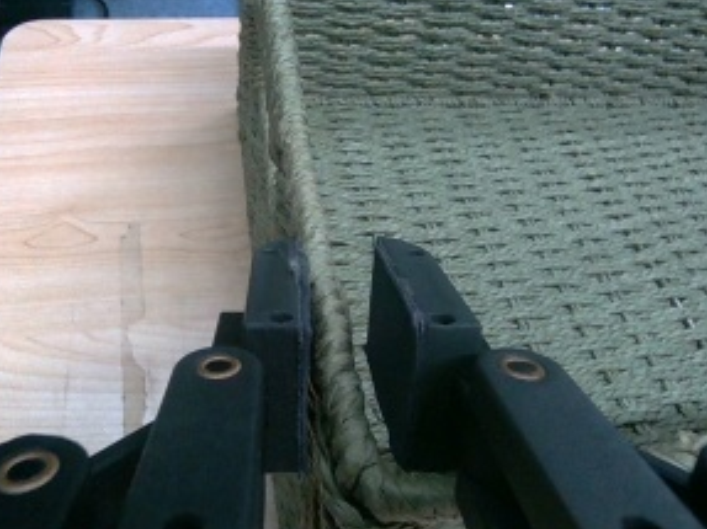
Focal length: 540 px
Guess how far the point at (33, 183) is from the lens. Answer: Around 0.247 m
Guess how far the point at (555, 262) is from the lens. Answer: Around 0.249 m
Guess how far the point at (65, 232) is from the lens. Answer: Around 0.232 m
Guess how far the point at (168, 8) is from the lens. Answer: Around 1.514 m
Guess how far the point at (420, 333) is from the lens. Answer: Around 0.080 m
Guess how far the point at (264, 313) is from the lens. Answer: Around 0.082 m
